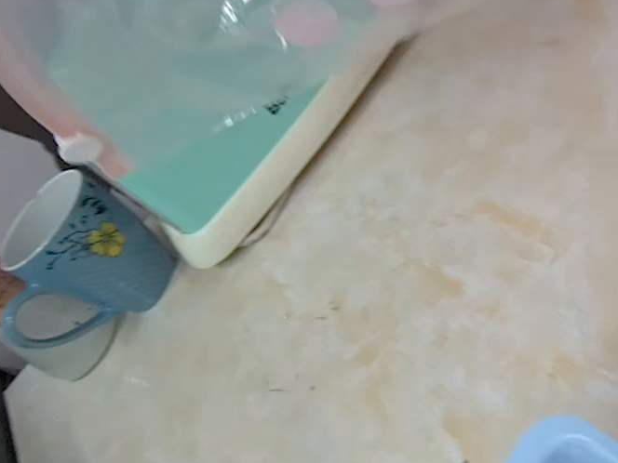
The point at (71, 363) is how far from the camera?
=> 22.1 inches
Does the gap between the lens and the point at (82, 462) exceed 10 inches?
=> Yep
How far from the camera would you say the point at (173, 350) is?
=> 20.2 inches
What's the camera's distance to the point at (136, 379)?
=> 20.7 inches
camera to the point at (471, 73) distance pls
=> 17.6 inches
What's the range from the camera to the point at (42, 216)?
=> 21.6 inches
